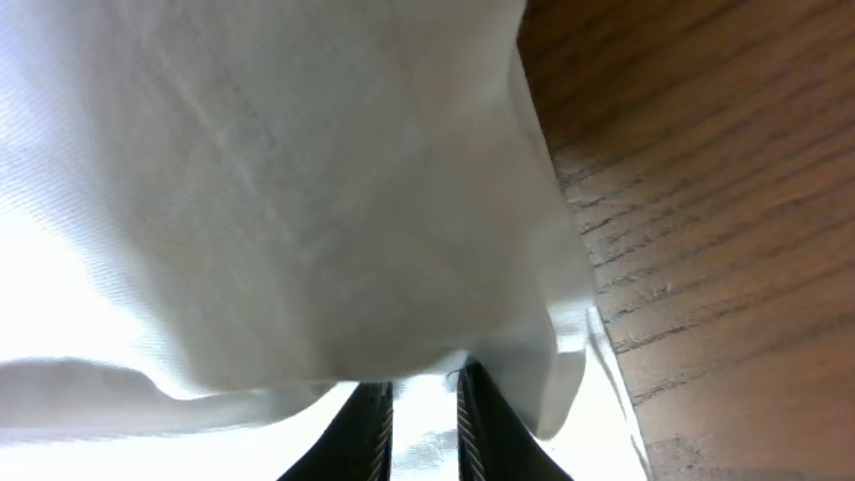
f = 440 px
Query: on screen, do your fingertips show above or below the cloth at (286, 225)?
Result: Below
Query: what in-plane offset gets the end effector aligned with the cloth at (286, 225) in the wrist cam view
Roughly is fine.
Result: Left by 2 centimeters; up by 4 centimeters
